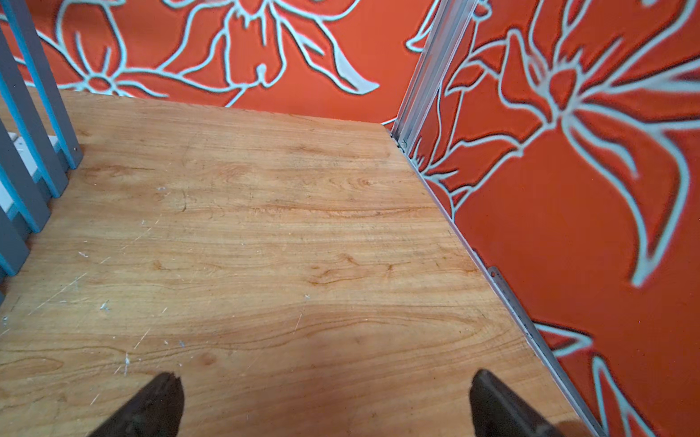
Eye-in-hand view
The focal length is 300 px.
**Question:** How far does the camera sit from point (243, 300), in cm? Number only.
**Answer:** 22.4

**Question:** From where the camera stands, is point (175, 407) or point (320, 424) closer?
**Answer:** point (175, 407)

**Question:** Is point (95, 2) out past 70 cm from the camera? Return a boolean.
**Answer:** false

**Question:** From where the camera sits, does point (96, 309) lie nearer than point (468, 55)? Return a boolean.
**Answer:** true

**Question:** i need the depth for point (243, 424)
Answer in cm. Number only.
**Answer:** 17.1

